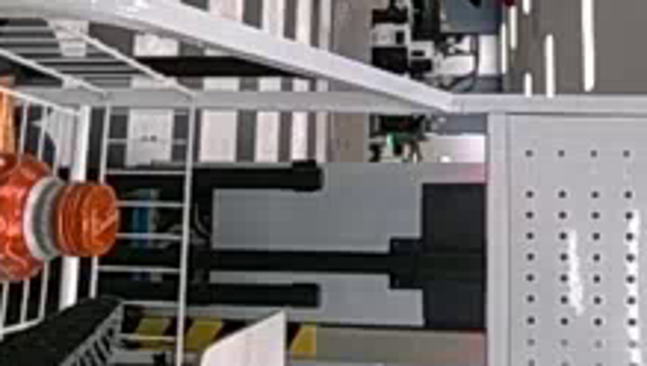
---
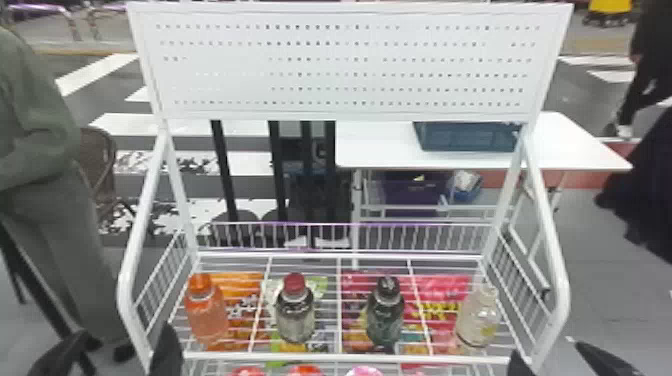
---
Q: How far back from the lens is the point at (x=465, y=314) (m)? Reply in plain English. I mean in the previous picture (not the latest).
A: Maybe 1.48 m.
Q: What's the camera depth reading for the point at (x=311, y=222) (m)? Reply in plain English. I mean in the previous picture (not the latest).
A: Its depth is about 2.02 m.
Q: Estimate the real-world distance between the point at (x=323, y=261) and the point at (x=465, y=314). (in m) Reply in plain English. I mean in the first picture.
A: Straight line: 0.36 m.
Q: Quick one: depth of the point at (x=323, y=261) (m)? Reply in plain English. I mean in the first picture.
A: About 1.41 m from the camera.
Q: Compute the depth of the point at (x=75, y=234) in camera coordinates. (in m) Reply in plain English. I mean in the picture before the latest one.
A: 0.32 m, roughly.
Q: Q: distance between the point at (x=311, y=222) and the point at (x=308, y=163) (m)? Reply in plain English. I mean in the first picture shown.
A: Around 0.35 m.
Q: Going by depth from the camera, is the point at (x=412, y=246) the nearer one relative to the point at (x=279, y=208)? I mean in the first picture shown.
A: Yes
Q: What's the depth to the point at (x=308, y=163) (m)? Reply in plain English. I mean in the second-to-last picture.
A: The point at (x=308, y=163) sits about 1.72 m away.
